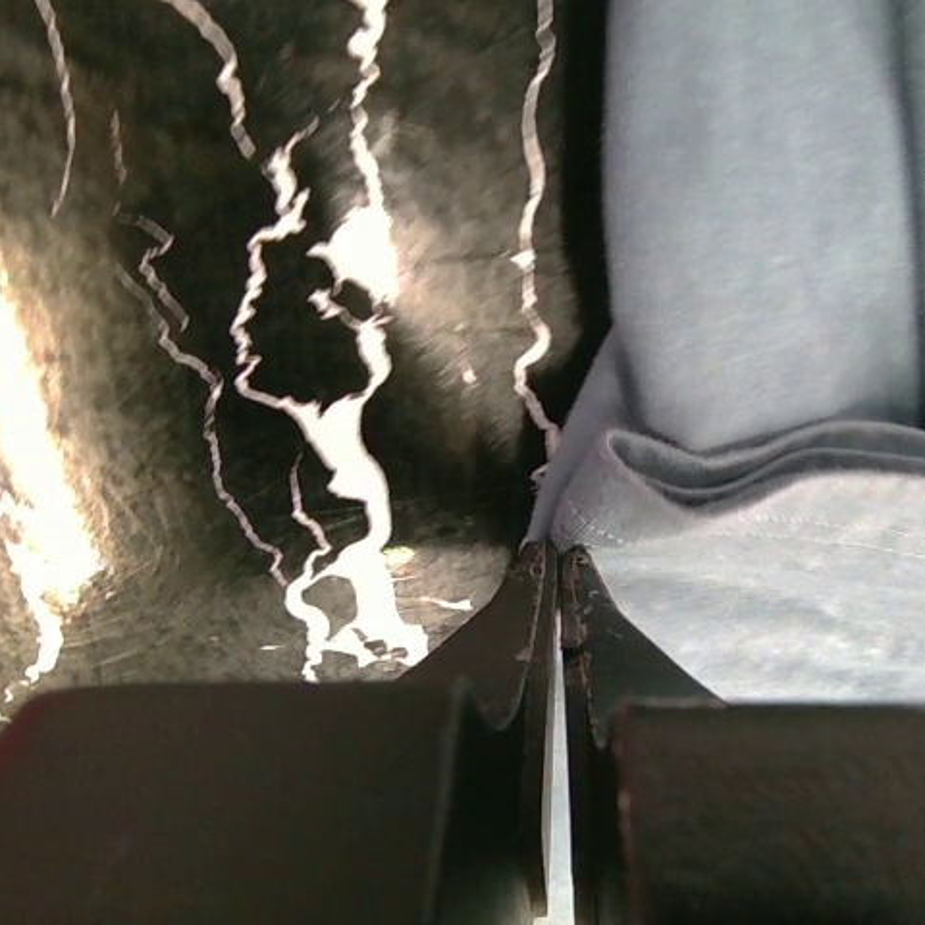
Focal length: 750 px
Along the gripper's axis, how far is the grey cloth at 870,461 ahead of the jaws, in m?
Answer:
0.021 m.
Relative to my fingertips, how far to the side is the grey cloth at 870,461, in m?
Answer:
0.064 m to the right.
